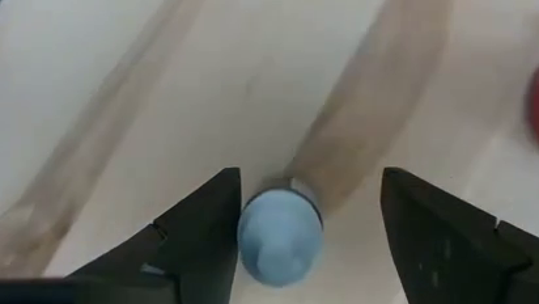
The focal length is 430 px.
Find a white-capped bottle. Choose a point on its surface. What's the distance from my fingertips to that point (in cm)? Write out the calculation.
Where the fingertips would meet: at (322, 189), depth ~ 10.9 cm
White-capped bottle: at (280, 237), depth ~ 8.0 cm
Forward = object depth - fingertip depth = 8.0 - 10.9 = -2.9 cm
Right of the fingertips ~ -1.1 cm
Down from the fingertips ~ 0.4 cm
Straight-line distance = sqrt(forward**2 + right**2 + down**2) = sqrt((-2.9)**2 + (-1.1)**2 + 0.4**2) = 3.1 cm
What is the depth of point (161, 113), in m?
0.12
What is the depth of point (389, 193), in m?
0.11
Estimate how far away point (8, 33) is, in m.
0.12
